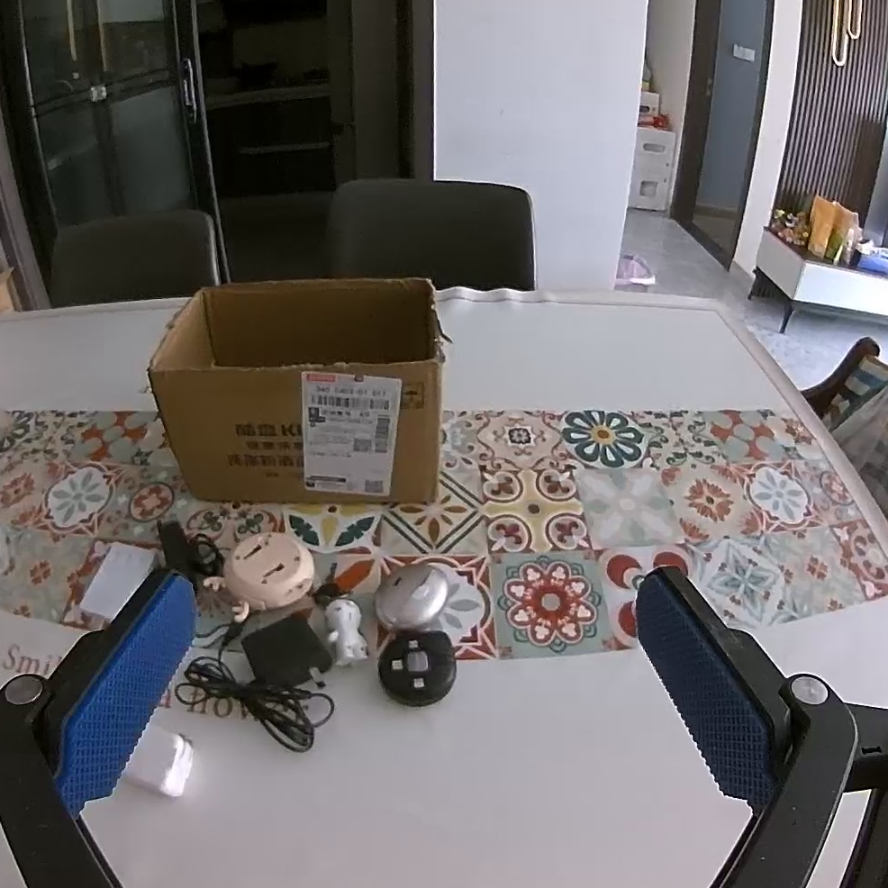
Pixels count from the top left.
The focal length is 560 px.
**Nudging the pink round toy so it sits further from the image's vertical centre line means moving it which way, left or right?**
left

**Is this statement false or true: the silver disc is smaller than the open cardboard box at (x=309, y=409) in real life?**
true

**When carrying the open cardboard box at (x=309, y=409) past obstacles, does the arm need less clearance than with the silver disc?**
no

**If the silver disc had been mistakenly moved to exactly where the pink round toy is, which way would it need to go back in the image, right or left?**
right

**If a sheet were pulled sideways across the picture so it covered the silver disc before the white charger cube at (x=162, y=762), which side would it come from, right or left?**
right

